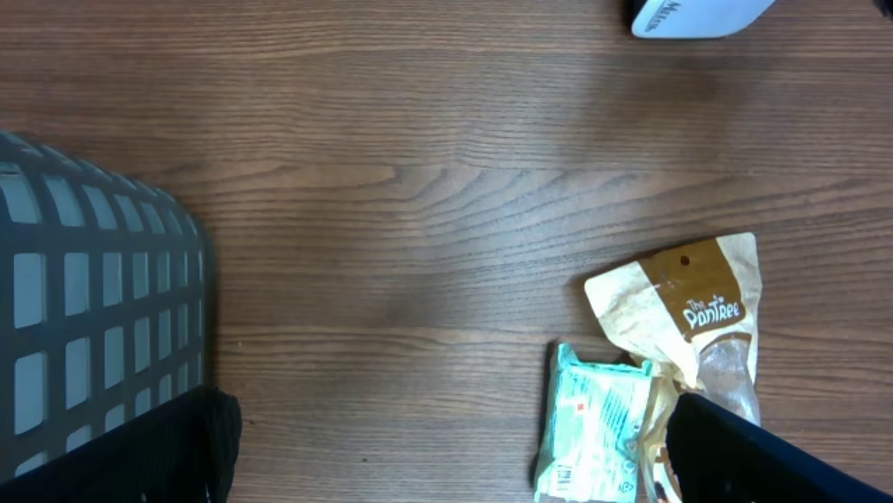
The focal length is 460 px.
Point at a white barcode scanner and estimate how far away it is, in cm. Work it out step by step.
Position in the image: (667, 23)
Opposite edges: (634, 19), (754, 19)
Size in the image = 754 − 634 = 120 px
Physical size ≈ 8.4 cm
Distance from the camera = focal length × physical size ÷ size in the image = 460 × 8.4 ÷ 120 = 32.2 cm
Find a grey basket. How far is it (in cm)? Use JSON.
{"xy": [103, 243], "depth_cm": 19.6}
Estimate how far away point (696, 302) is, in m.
0.308
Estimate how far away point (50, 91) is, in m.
0.334
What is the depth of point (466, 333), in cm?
34.9
